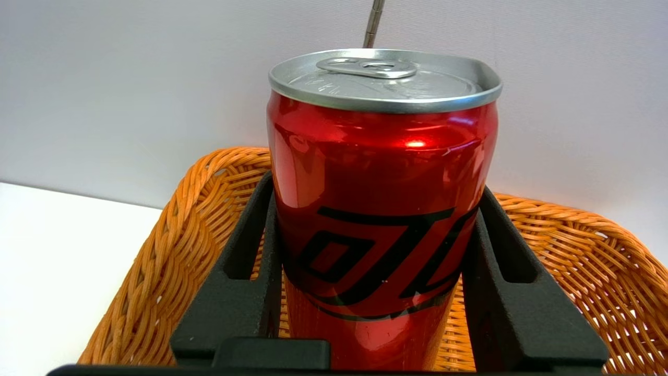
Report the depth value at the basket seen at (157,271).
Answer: The depth is 157 mm.
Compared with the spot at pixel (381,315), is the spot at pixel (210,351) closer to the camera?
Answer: Yes.
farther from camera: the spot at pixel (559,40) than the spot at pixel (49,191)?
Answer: No.
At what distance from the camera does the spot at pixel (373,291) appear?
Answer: I'd say 91 mm.
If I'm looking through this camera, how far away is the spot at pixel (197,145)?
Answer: Somewhere near 226 mm.
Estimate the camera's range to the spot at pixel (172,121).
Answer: It's about 213 mm away.
